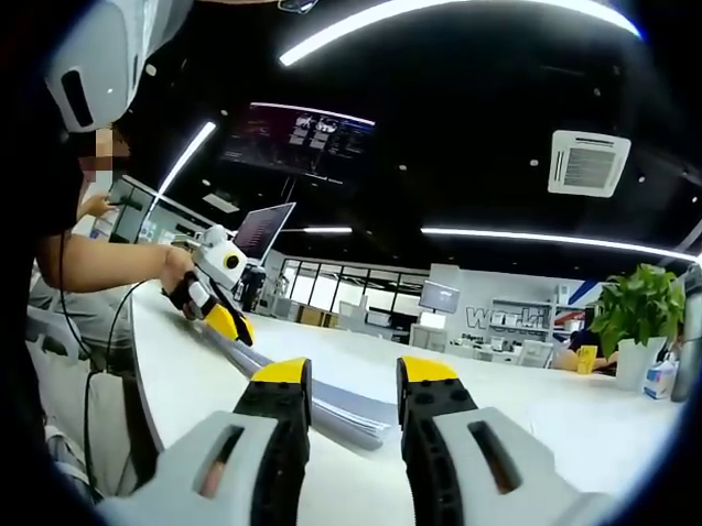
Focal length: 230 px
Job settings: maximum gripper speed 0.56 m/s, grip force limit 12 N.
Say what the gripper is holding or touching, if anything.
Nothing clearly gripped; its jaws are open.
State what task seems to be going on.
Someone seems to be using hand-held grippers to handle a stack of papers on a table.
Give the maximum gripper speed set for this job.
The maximum gripper speed is set to 0.56 m/s.
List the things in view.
Table, stack of papers, grippers, person, potted plant, monitors, shelves, ceiling lights, air vent
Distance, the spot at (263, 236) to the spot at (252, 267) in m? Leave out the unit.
0.14
